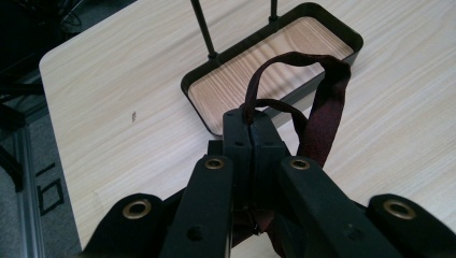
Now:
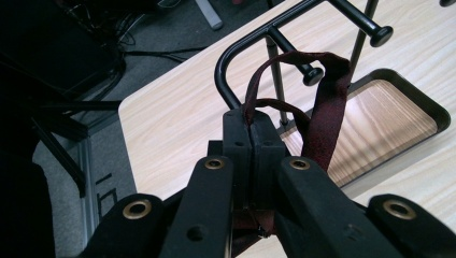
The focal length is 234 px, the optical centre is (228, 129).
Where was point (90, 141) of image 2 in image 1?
[29, 130]
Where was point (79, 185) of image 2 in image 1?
[14, 179]
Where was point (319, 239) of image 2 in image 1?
on the gripper
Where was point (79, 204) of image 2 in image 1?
[15, 200]
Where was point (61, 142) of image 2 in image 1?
out of view
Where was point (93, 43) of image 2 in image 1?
[26, 18]
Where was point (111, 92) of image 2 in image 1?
hidden
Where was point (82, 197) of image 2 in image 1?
[18, 191]
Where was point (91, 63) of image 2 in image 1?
[27, 42]
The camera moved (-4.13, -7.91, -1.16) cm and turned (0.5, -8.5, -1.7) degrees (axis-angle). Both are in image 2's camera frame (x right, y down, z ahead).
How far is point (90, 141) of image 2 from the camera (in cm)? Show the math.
Same point in image 1: (29, 130)
Lens distortion: small
Corrected for the turn = (29, 130) rotated by (-0.5, 8.5, 1.7) degrees = (82, 127)
Disparity in y = 127 - 141 = -14 px
Pixels from centre = 127 - 129 = -2 px
Depth = (focal length · move down - pixels from centre · move ahead) / disparity = (234 · (-7.91) - (-2) · (-1.16)) / (-14) = (-1850.94 - 2.32) / (-14) = -1853.26 / (-14) = 132.4 cm
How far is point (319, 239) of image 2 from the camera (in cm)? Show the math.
Same point in image 1: it moves with the camera, so can't triangulate
Estimated depth ≈ 5.2 cm
